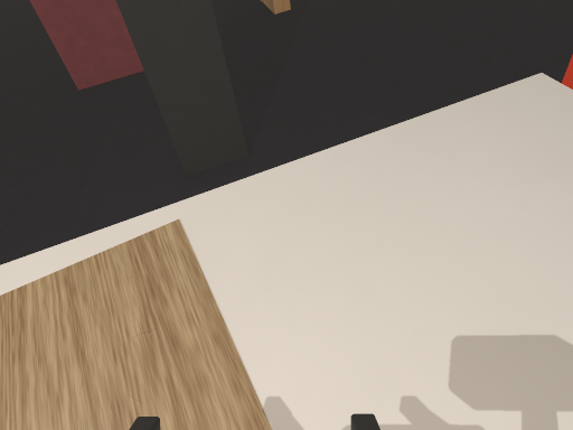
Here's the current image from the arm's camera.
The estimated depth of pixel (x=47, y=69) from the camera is 2.46 m.
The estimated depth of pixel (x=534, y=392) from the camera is 0.22 m.
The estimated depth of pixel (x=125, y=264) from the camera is 0.31 m.
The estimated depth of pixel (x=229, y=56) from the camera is 2.28 m.
